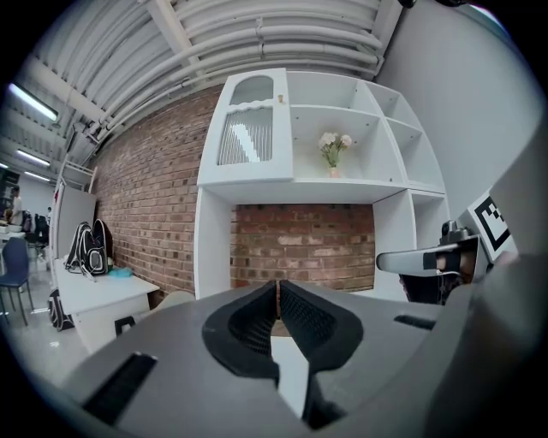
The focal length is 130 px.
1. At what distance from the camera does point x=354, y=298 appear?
Roughly 61 mm.
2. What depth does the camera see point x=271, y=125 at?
Roughly 374 mm.
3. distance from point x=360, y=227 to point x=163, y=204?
Roughly 1239 mm.
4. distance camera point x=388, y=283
Roughly 405 mm.
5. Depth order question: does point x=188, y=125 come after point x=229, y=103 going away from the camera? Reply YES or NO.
YES.
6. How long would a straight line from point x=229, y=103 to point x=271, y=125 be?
Roughly 239 mm.
